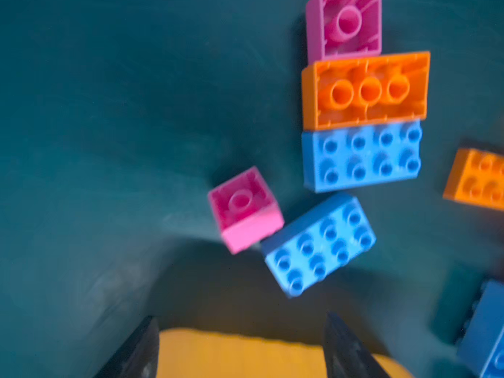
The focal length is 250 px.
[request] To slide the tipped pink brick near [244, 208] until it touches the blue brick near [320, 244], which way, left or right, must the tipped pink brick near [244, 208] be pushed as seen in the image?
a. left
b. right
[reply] b.
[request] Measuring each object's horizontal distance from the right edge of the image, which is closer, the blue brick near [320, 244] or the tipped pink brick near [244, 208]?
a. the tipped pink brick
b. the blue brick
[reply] b.
